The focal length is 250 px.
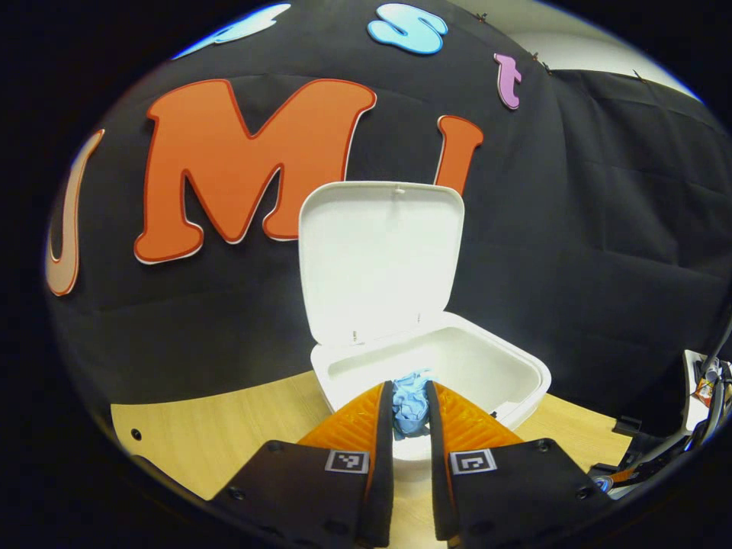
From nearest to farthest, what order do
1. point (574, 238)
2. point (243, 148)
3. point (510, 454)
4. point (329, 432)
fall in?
1. point (510, 454)
2. point (329, 432)
3. point (243, 148)
4. point (574, 238)

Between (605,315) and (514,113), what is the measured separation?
0.588 m

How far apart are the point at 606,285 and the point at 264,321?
74.7cm

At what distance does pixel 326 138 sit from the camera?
235 millimetres

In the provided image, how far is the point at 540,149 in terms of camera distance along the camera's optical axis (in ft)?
1.043

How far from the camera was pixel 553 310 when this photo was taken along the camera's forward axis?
47.9 cm

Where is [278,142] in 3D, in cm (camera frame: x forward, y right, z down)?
(21.5, -10.0, -15.7)

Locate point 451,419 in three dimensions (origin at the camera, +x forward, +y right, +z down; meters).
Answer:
(0.088, 0.036, 0.076)

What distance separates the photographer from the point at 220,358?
0.282 metres

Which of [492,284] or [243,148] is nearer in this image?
[243,148]

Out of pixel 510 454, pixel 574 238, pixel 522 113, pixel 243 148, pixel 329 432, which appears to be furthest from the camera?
pixel 574 238

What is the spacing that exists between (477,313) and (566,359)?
1.206 feet

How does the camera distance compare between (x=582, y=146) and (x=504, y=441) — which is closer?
(x=504, y=441)

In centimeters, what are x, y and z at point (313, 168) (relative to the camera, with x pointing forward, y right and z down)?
(24.3, -6.2, -13.1)

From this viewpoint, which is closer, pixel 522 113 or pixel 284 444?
pixel 284 444

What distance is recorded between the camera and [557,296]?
463 millimetres

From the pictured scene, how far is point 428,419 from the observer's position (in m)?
0.102

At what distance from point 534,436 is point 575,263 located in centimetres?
46.8

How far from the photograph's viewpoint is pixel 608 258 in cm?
38.5

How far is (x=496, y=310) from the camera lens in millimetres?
467

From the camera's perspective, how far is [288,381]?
1.163 ft

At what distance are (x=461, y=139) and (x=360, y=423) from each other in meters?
0.424

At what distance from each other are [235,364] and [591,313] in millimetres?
792
